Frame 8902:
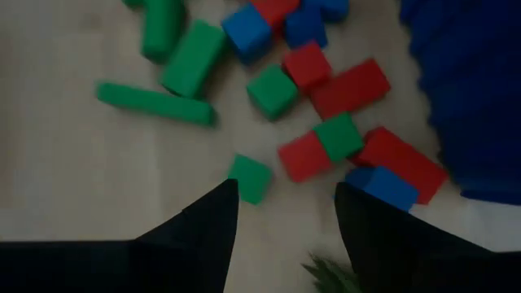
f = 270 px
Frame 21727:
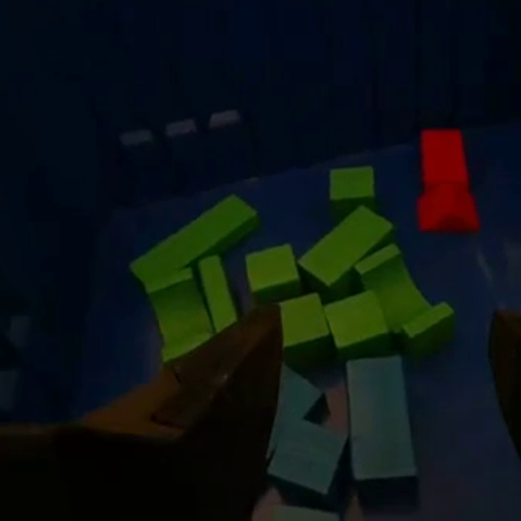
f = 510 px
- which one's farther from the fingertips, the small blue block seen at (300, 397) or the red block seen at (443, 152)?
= red block
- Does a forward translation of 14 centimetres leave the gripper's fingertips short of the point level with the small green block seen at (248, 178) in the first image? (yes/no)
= No.
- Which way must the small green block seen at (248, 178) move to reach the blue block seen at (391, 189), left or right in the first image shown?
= right
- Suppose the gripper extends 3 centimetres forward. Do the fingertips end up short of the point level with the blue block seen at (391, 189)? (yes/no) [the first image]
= Yes.
